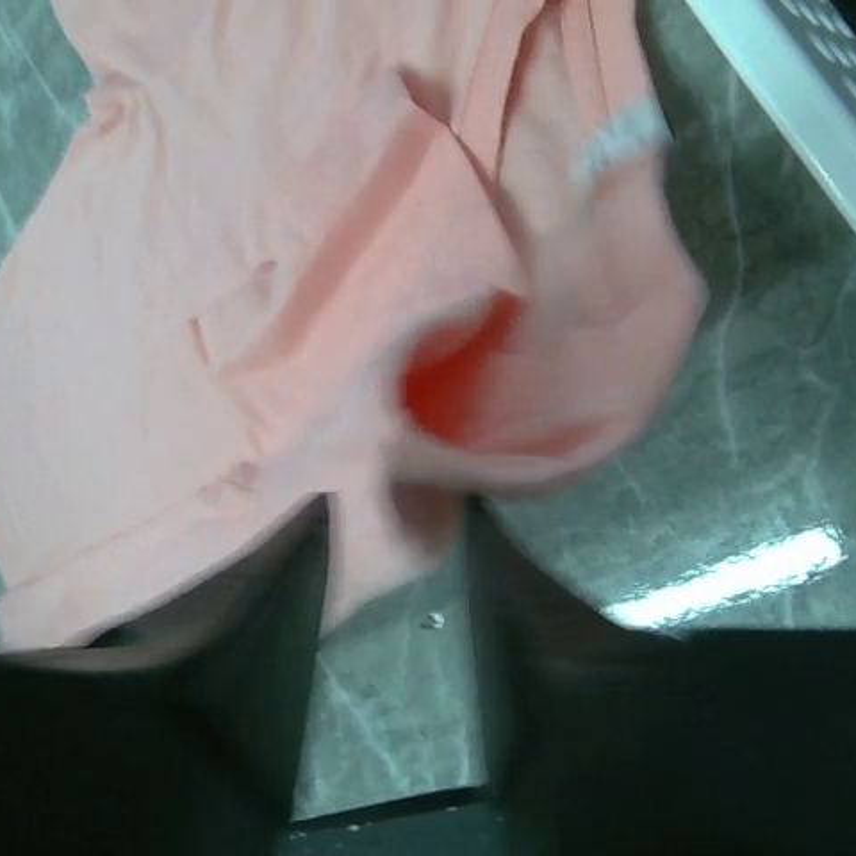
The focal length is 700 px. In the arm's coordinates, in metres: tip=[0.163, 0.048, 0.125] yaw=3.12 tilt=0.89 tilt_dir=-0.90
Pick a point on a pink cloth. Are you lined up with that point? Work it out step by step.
Pink cloth: pixel (312, 266)
Going straight down, the gripper lands at: (577, 435)
Gap right in the picture ≈ -0.154 m
Gap up in the picture ≈ 0.049 m
Picture right, in the arm's axes = (cos(yaw), sin(yaw)) = (cos(3.12), sin(3.12)) = (-1.000, 0.022)
Picture up, in the arm's axes = (-sin(yaw), cos(yaw)) = (-0.022, -1.000)
Move = gap right * picture right + gap up * picture up = -0.154 * (-1.000, 0.022) + 0.049 * (-0.022, -1.000) = (0.153, -0.052) m
Goal = tip + move = (0.163, 0.048) + (0.153, -0.052) = (0.316, -0.004) m
Distance to move = sqrt(0.153^2 + (-0.052)^2) = 0.162 m
Lined up (within 0.02 m)? 0.162 >= 0.02, so no
